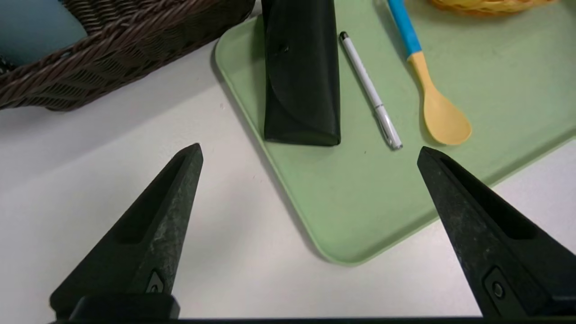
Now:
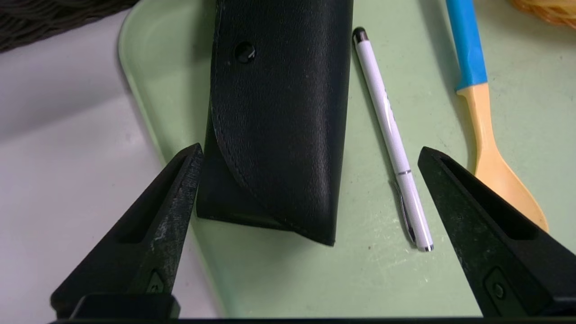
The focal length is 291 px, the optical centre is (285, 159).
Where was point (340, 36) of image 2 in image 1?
[330, 32]
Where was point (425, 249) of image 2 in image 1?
[397, 148]
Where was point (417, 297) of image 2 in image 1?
[397, 178]
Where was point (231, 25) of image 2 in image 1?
[275, 36]
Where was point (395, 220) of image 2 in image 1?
[378, 135]
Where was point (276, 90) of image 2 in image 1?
[301, 63]
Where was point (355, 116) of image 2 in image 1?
[346, 80]
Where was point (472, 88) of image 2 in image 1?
[413, 55]
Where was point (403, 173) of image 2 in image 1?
[378, 106]
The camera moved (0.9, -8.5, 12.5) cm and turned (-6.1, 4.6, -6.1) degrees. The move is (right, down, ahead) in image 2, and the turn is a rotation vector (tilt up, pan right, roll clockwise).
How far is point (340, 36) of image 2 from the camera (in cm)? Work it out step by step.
In image 1: (330, 32)
Lens distortion: small
Without the rotation = (330, 32) rotated by (6.1, -4.6, 6.1) degrees = (324, 0)
Disparity in y = 0 - 36 = -36 px
Pixels from centre = 0 - 159 = -159 px
Depth = (focal length · move down - pixels from centre · move ahead) / disparity = (291 · (-8.5) - (-159) · 12.5) / (-36) = (-2473.5 - (-1987.5)) / (-36) = -486 / (-36) = 13.5 cm
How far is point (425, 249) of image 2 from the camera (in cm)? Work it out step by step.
In image 1: (397, 148)
Lens distortion: small
Without the rotation = (397, 148) rotated by (6.1, -4.6, 6.1) degrees = (374, 128)
Disparity in y = 128 - 249 = -121 px
Pixels from centre = 128 - 159 = -31 px
Depth = (focal length · move down - pixels from centre · move ahead) / disparity = (291 · (-8.5) - (-31) · 12.5) / (-121) = (-2473.5 - (-387.5)) / (-121) = -2086 / (-121) = 17.2 cm
